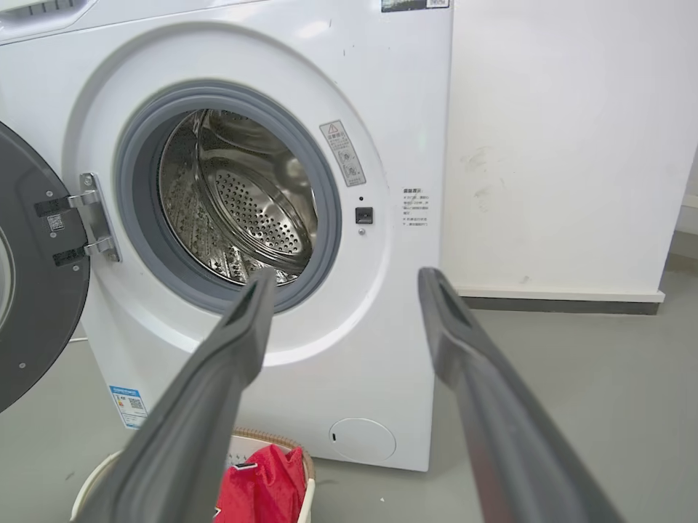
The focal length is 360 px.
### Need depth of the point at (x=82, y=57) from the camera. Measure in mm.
432 mm, roughly.

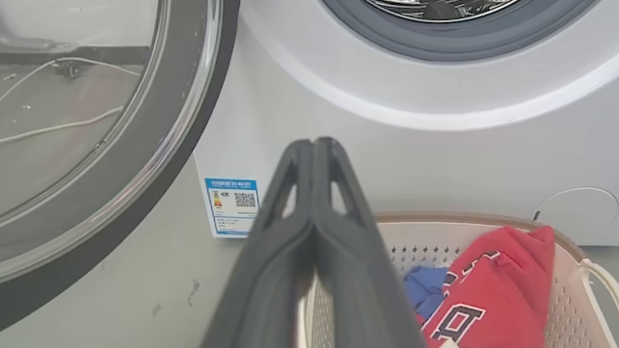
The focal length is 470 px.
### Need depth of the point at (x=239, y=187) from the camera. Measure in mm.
642 mm, roughly.

